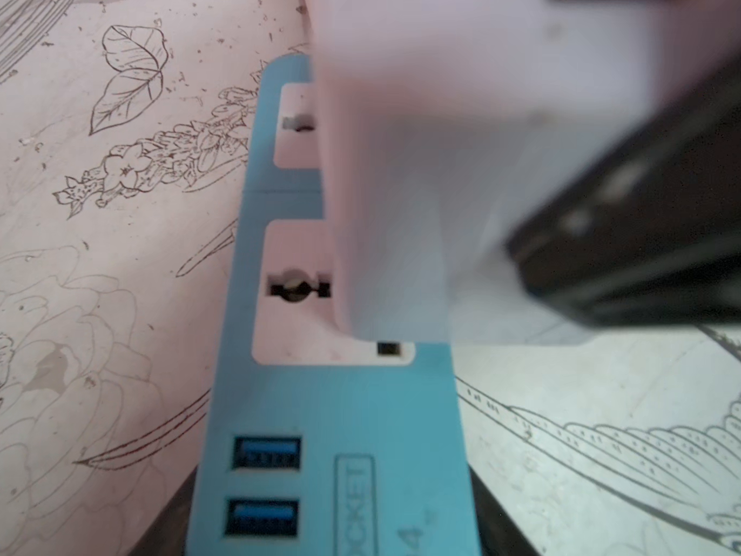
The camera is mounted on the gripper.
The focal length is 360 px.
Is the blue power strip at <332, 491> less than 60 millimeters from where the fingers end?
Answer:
Yes.
